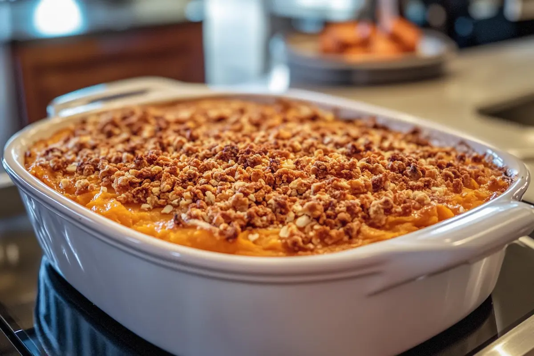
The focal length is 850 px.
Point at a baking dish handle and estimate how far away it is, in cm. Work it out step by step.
Location: (114, 94)
Opposite edges: (46, 107), (202, 84)
Span in pixels = √((202 - 46)² + (107 - 84)²) = 158 px
True span ≈ 12.0 cm
Distance from the camera = focal length · true span / span in pixels = 850 · 12.0 / 158 = 64.6 cm
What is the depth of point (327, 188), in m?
0.474
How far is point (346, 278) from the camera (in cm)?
41.3
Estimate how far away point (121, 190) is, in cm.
48.7
